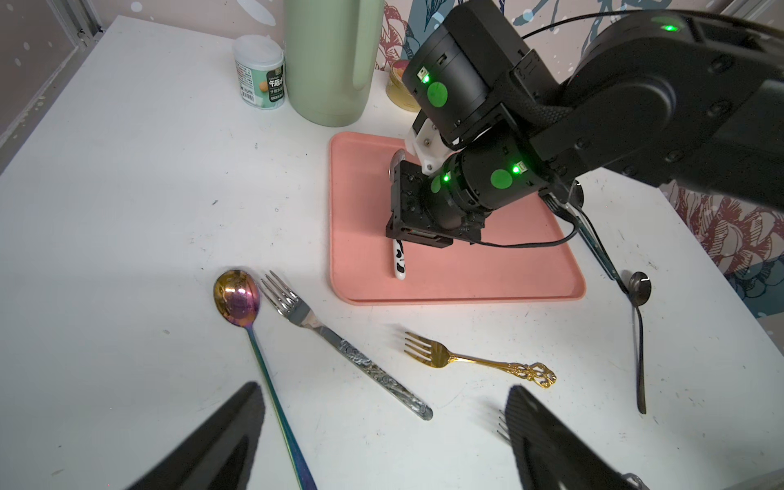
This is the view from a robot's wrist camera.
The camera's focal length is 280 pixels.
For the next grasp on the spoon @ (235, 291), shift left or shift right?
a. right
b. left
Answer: b
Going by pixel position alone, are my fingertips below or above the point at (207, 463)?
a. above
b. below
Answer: a
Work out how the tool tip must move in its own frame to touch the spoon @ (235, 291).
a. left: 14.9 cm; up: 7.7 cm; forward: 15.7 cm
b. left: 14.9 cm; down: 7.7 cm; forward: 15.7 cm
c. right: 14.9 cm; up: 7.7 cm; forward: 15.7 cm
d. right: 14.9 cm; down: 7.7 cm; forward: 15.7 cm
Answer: b
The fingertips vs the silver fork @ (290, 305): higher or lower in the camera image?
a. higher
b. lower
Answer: b
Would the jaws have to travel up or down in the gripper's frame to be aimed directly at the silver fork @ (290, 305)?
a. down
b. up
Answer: a
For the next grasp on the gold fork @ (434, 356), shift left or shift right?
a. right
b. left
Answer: a
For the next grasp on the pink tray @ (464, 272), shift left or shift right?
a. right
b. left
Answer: a
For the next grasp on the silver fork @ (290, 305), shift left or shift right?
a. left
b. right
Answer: a
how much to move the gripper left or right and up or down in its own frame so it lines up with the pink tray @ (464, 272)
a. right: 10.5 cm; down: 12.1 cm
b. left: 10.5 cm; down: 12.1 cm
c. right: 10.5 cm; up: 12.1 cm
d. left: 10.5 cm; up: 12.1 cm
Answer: a
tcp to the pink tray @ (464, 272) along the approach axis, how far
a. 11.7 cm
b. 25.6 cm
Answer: b
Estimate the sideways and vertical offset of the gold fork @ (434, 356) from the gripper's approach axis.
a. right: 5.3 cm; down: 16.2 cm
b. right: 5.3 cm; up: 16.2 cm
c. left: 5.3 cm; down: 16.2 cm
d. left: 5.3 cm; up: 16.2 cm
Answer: a
